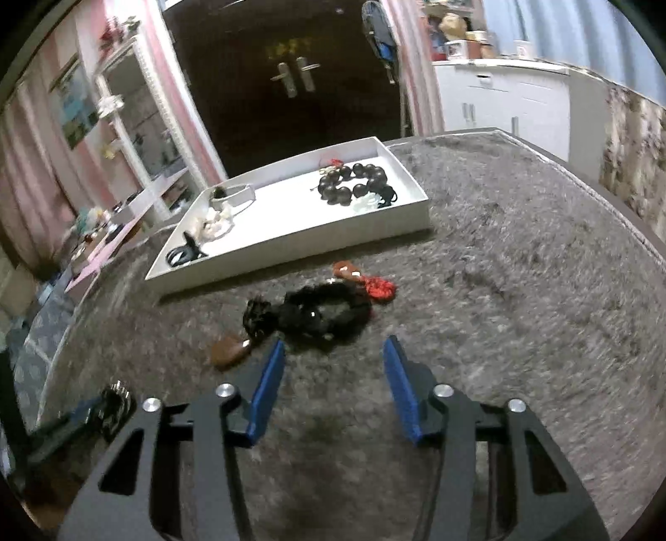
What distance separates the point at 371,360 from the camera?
0.156 m
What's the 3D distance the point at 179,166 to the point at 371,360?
2.465 m
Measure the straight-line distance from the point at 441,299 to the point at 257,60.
1.835 m
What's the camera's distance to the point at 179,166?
1.903 m
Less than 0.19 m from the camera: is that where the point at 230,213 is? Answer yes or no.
no
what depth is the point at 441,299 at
0.174 m
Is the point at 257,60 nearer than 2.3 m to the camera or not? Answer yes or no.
yes
